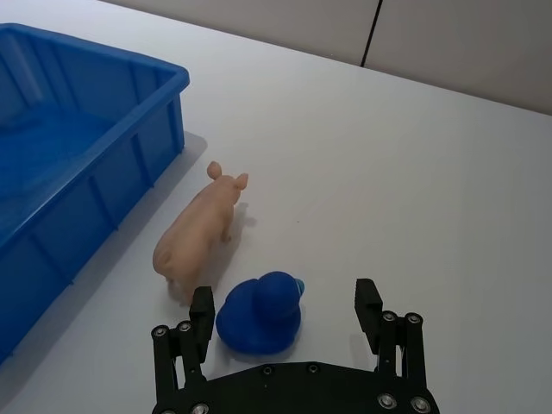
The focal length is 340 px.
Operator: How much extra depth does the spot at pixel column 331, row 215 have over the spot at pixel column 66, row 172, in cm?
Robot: Something like 9.4cm.
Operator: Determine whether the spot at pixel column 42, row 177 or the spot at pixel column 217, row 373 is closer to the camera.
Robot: The spot at pixel column 217, row 373 is closer.
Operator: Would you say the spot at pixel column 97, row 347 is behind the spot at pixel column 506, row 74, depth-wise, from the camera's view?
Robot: No.
